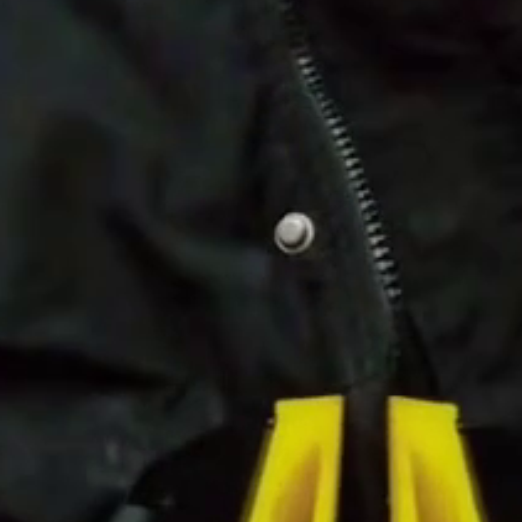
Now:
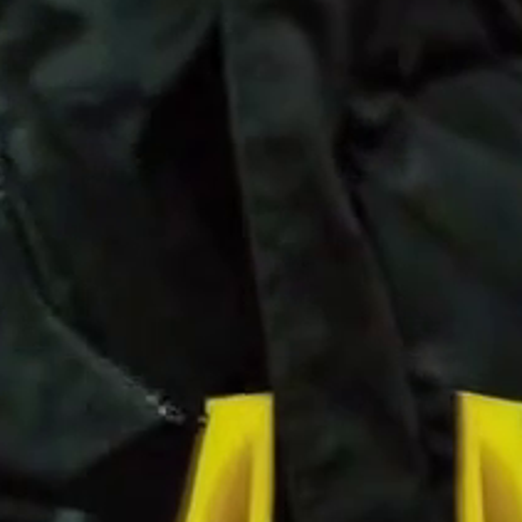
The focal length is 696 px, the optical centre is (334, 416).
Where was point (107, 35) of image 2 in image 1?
[501, 195]
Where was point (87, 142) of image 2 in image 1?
[482, 290]
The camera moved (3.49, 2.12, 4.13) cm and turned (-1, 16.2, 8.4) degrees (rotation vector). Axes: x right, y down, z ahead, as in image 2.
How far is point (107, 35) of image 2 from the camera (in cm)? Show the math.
Same point in image 1: (501, 195)
Lens distortion: too large to triangulate
Depth ≈ 13.7 cm
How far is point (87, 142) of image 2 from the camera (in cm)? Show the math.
Same point in image 1: (482, 290)
Lens distortion: too large to triangulate
Depth ≈ 13.6 cm
